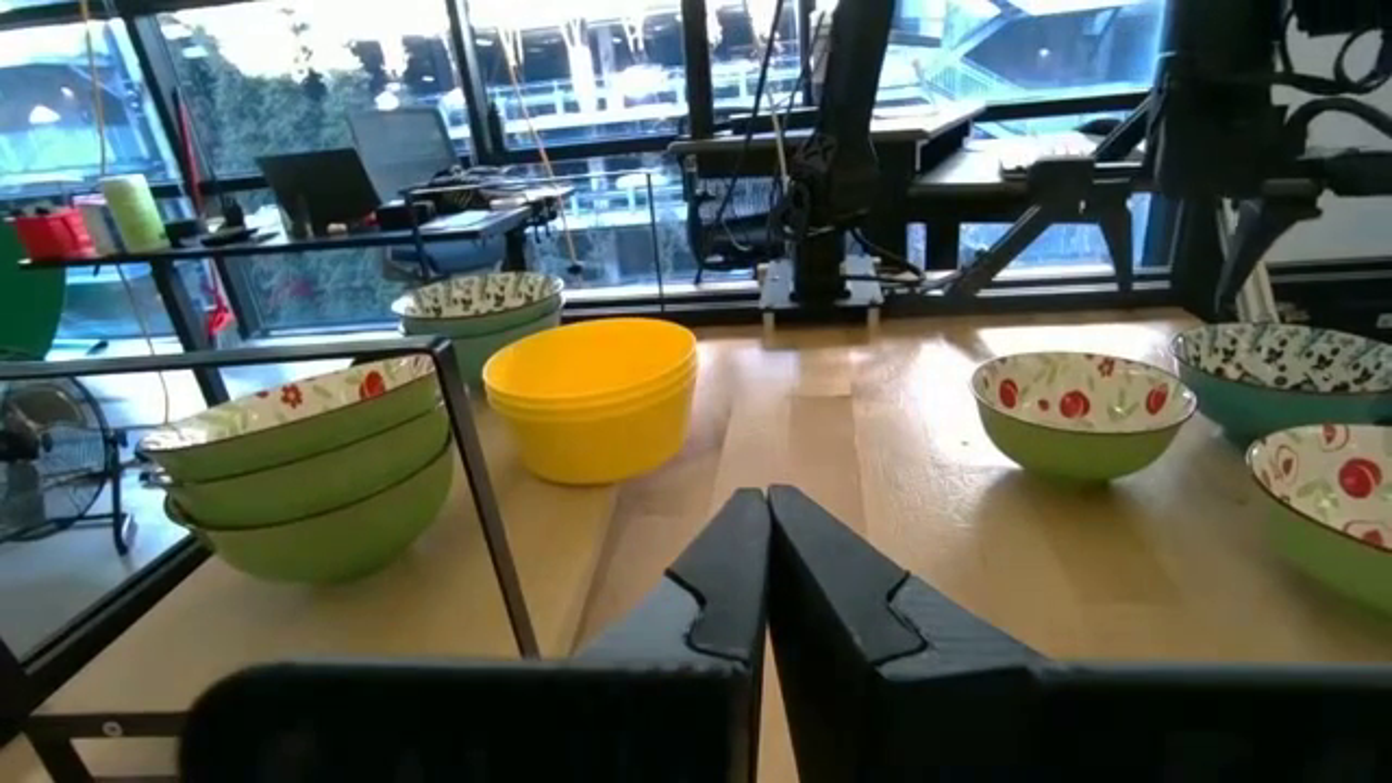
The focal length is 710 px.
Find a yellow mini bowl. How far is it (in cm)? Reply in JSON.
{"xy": [581, 366], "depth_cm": 43.9}
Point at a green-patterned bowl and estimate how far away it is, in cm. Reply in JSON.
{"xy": [316, 551], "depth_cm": 27.7}
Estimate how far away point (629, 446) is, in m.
0.37
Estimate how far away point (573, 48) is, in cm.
296.9
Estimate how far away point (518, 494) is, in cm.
38.6
